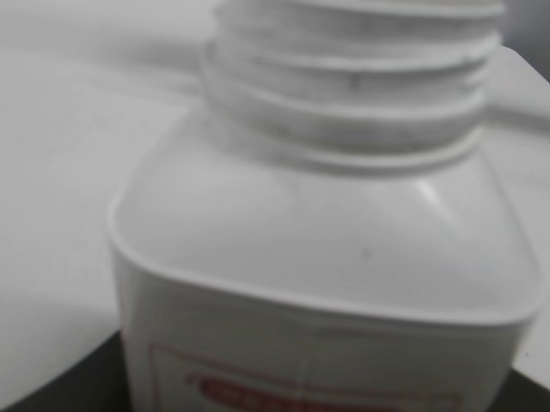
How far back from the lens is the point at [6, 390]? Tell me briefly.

The range from the camera to the point at [6, 390] is 128 mm.

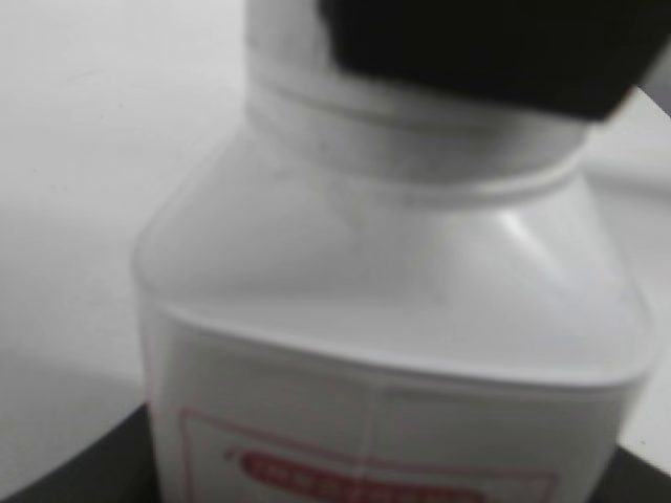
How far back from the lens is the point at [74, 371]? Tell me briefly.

The range from the camera to the point at [74, 371] is 159 mm.

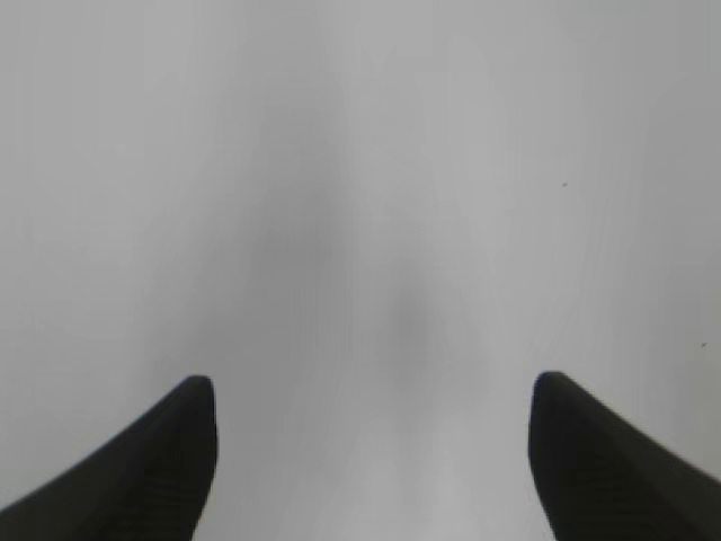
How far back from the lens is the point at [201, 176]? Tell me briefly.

The range from the camera to the point at [201, 176] is 295 mm.

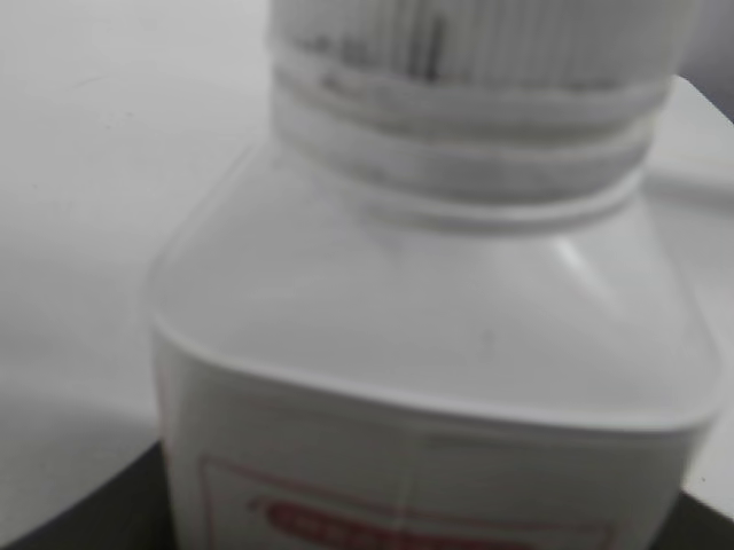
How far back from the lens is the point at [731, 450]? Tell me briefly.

The range from the camera to the point at [731, 450] is 166 mm.

